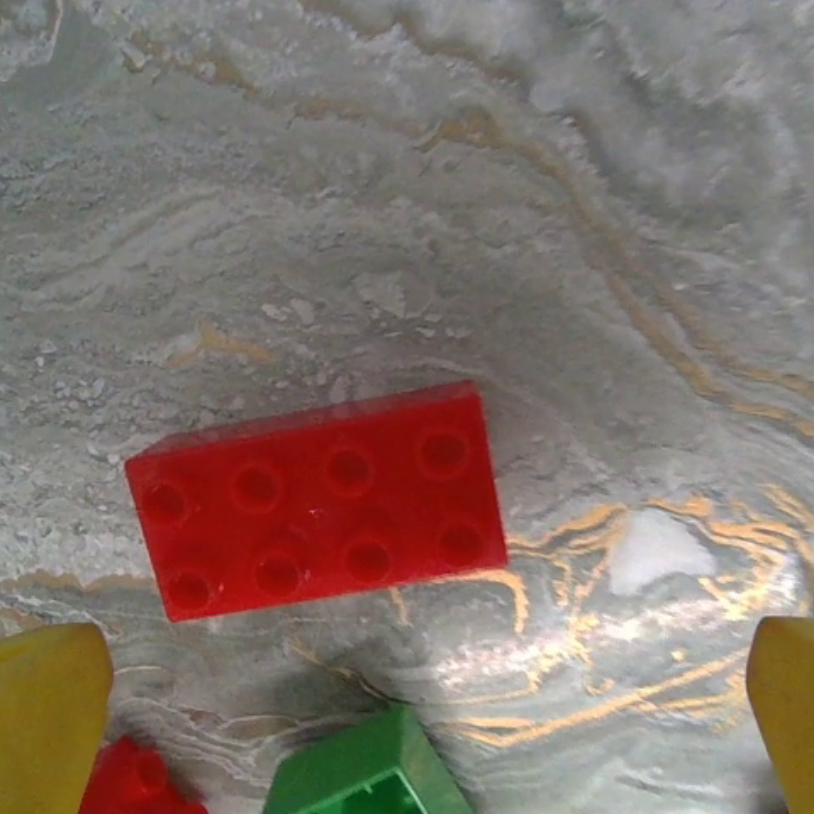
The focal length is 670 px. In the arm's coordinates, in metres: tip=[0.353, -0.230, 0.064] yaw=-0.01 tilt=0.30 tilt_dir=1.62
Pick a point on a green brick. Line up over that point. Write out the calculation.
Green brick: pixel (379, 767)
Spot straight below the gripper: (427, 584)
Offset right in the picture: about -0.010 m
Offset up in the picture: about -0.037 m
Picture right, in the arm's axes = (cos(yaw), sin(yaw)) = (cos(-0.01), sin(-0.01)) = (1.000, -0.010)
Picture up, in the arm's axes = (-sin(yaw), cos(yaw)) = (0.010, 1.000)
Move = offset right * picture right + offset up * picture up = -0.010 * (1.000, -0.010) + (-0.037) * (0.010, 1.000) = (-0.010, -0.037) m
New position = tip + move = (0.353, -0.230) + (-0.010, -0.037) = (0.343, -0.267) m
Length of the move = sqrt((-0.010)^2 + (-0.037)^2) = 0.038 m
Lined up before moving (within 0.02 m)? 0.038 >= 0.02, so no
